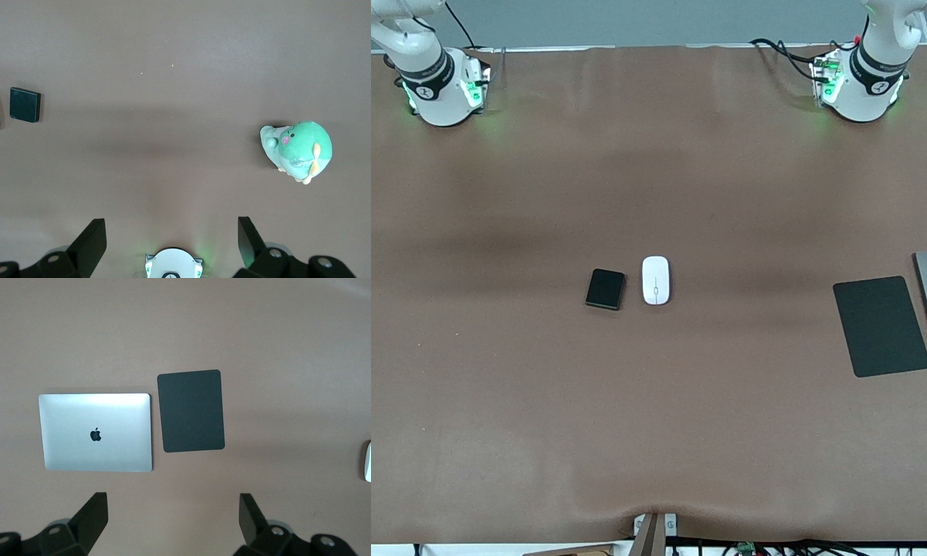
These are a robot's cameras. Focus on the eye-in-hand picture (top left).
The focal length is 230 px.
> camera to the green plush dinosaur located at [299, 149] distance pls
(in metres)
0.445 m
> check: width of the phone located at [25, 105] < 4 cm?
Nope
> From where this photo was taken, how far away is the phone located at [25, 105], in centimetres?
60.1 cm
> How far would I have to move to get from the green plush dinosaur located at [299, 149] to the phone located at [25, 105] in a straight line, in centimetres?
68.8 cm
